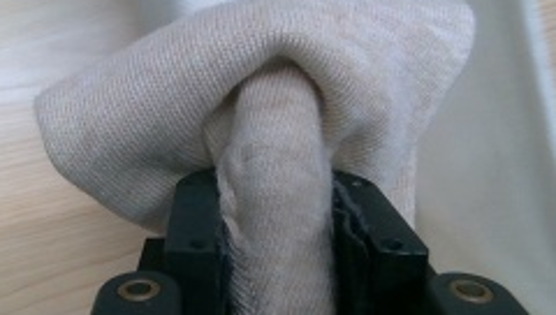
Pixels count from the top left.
Of the surface at (82,281) and the surface at (341,142), the one farther from the camera is the surface at (82,281).
Measured in 3D, the distance from the surface at (12,167) to the surface at (82,281) is 0.059 m.
The distance from the surface at (200,279) to the surface at (418,265) is 0.033 m.
